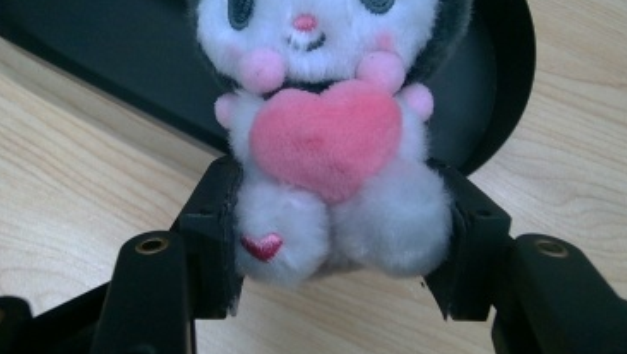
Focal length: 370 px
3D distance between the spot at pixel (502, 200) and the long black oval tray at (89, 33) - 22.4 cm
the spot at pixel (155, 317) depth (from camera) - 5.2 cm
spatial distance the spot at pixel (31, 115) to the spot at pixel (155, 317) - 17.7 cm
